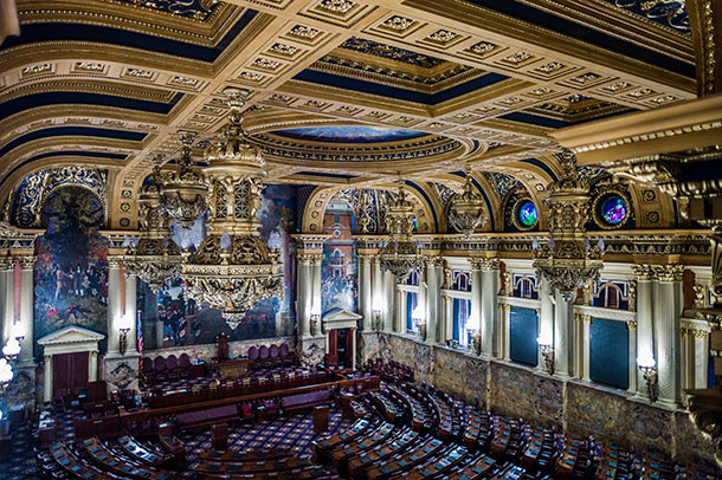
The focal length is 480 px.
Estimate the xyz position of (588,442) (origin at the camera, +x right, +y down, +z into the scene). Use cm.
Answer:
(707, 630, 1505)

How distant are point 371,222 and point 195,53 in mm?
20049

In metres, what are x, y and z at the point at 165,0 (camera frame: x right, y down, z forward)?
(-2.52, -3.08, 6.24)

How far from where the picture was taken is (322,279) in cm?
2603

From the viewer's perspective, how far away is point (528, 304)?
19.5 m

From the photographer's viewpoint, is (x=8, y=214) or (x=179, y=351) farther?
(x=179, y=351)

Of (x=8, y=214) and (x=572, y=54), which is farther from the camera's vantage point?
(x=8, y=214)

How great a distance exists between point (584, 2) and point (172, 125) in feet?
26.0

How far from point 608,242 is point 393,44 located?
13.2m

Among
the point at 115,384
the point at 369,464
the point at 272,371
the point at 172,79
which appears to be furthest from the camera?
the point at 272,371

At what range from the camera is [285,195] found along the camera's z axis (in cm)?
2483

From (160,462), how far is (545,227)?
14.8 metres

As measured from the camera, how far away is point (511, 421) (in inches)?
700

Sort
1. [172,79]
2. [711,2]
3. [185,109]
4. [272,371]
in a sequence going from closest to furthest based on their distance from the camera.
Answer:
[711,2] → [172,79] → [185,109] → [272,371]

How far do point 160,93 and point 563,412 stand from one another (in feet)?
54.4

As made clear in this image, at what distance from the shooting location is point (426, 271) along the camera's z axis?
24516 mm

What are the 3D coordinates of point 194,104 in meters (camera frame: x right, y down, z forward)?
(-2.98, -2.43, 8.70)

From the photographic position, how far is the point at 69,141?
11648 millimetres

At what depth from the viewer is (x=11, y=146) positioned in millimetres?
9875

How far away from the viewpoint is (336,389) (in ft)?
70.1

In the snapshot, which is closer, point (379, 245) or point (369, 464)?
point (369, 464)

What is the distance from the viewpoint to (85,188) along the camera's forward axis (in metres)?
18.5

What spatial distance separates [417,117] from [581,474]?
1072 centimetres
